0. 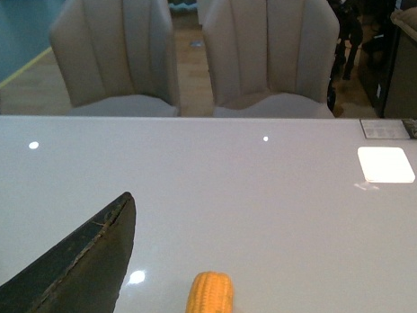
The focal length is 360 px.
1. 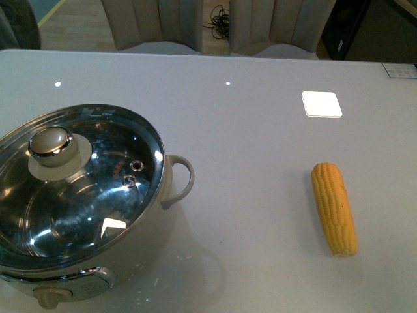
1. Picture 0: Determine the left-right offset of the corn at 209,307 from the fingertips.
left by 5.3 cm
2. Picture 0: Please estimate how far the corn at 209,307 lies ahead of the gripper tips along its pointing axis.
14.6 cm
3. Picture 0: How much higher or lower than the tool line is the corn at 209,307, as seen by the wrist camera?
down by 27.0 cm
